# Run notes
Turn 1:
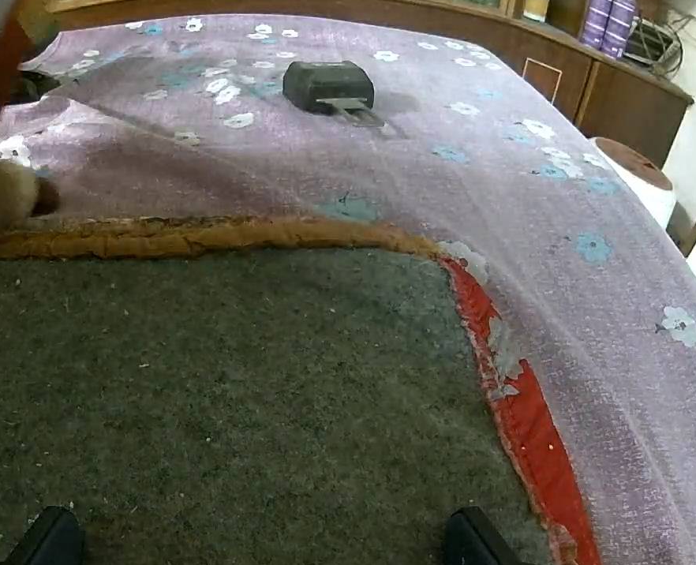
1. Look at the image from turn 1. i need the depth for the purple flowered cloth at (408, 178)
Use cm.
24.6cm.
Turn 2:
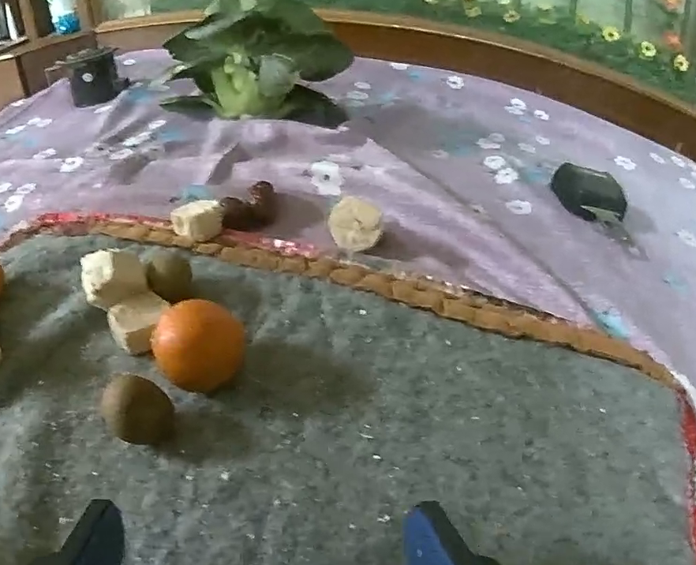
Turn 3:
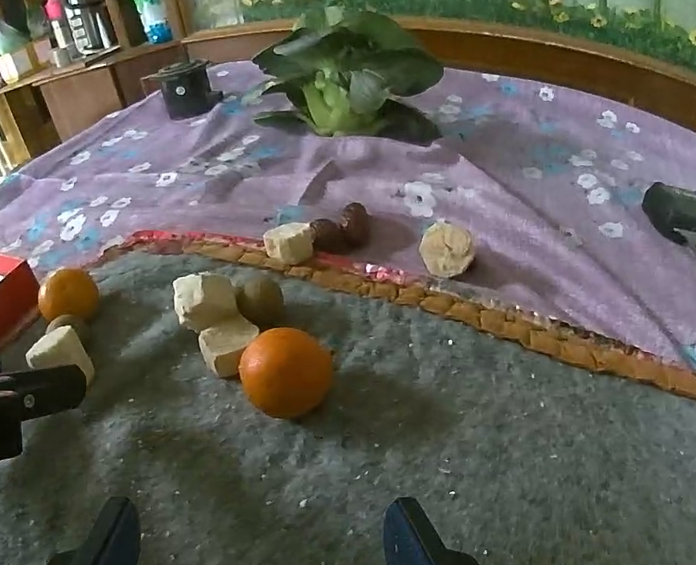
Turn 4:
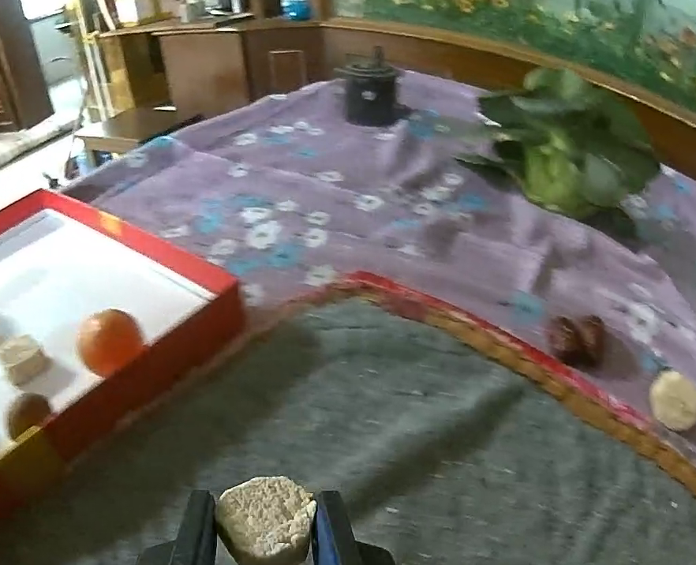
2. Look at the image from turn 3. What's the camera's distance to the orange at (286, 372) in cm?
16.7cm.
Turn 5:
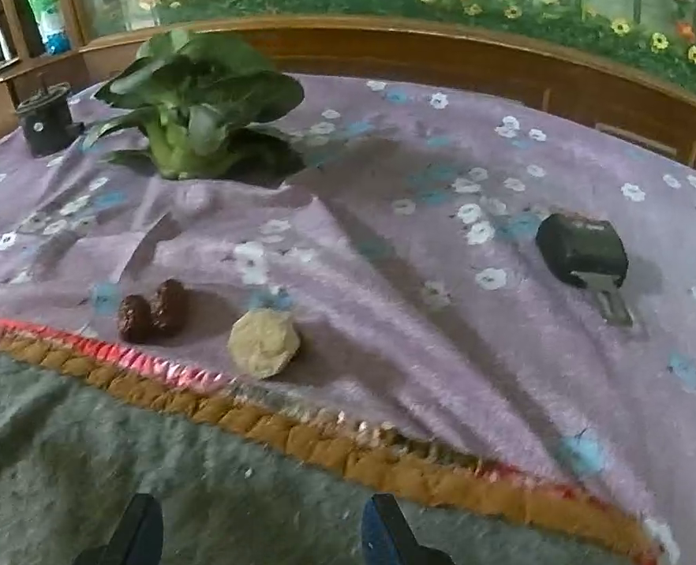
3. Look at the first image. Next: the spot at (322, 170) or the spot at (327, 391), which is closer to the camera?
The spot at (327, 391).
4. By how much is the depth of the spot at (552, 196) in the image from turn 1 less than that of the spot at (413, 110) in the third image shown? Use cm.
16.2cm.
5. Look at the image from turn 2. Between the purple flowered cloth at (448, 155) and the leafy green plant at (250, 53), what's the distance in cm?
17.4cm.
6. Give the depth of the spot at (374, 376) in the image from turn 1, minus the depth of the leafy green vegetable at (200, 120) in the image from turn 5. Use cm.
-15.4cm.
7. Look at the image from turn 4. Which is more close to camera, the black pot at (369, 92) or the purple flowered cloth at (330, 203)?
The purple flowered cloth.
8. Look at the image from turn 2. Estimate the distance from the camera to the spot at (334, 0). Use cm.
114.8cm.
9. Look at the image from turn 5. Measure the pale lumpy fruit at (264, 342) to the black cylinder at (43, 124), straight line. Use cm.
40.9cm.
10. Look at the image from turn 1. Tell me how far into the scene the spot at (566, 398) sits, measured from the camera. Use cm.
14.5cm.
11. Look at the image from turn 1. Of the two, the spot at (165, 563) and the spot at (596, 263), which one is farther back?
The spot at (596, 263).
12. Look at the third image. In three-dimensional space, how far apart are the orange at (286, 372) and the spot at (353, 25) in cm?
30.1cm.
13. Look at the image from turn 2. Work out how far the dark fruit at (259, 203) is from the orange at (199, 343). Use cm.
12.6cm.
